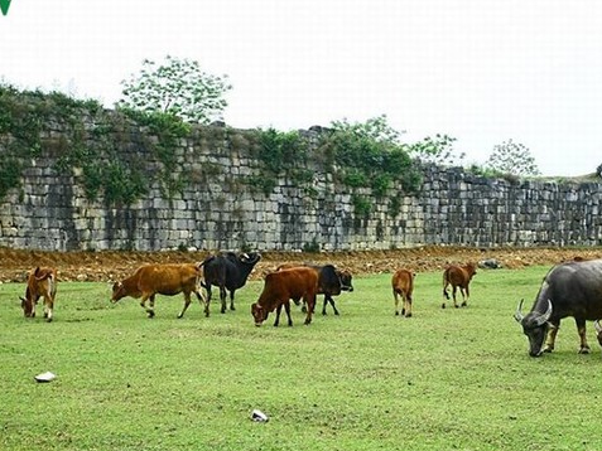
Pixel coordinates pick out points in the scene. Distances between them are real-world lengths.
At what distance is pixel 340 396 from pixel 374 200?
22.7 m

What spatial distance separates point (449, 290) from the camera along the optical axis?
1803 cm

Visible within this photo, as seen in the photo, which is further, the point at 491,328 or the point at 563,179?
the point at 563,179

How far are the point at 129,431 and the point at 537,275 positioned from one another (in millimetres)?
16920

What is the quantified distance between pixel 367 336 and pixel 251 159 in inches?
632

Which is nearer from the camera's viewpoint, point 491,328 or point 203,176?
point 491,328

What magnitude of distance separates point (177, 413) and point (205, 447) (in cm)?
98

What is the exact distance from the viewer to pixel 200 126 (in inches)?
1031

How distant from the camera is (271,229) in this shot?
26.9 metres

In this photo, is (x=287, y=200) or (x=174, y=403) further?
(x=287, y=200)

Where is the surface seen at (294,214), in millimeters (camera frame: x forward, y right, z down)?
(27529, -203, -348)

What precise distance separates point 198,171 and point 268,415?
19.2 m

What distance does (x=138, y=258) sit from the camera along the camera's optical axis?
23361mm

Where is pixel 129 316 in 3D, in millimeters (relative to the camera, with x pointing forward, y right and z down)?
(13250, -2669, 1426)

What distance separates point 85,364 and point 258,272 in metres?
11.7

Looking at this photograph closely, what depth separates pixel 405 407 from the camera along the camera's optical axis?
716cm

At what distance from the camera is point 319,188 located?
28.4 metres

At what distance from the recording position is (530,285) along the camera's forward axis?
19.4 m

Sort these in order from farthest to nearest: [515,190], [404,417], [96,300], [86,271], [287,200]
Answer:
1. [515,190]
2. [287,200]
3. [86,271]
4. [96,300]
5. [404,417]

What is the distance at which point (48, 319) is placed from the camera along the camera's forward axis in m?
12.6

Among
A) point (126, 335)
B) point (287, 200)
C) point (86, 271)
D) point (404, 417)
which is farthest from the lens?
point (287, 200)

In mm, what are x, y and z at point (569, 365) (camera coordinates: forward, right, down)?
(9114, 2942, 1540)

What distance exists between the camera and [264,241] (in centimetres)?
2669
